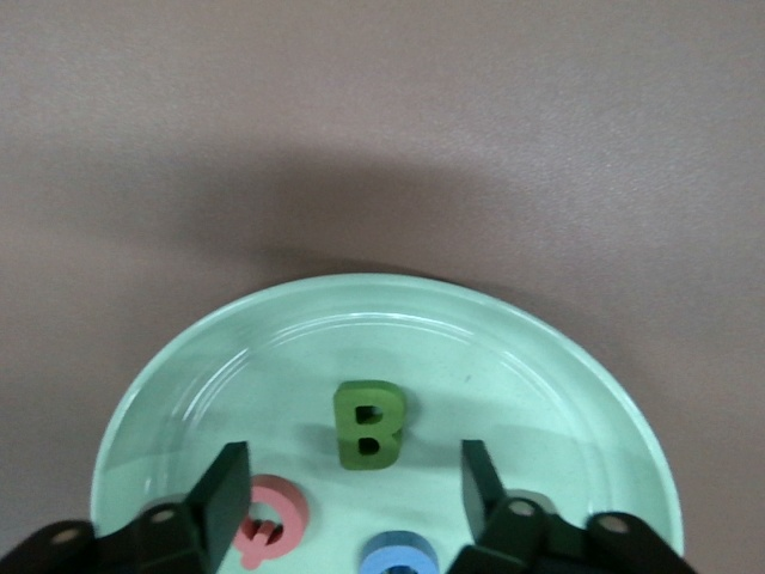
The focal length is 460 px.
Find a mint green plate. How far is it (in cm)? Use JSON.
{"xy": [254, 373], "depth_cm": 16.6}
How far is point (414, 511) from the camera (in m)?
0.176
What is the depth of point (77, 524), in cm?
10.4
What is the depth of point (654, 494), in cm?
14.6
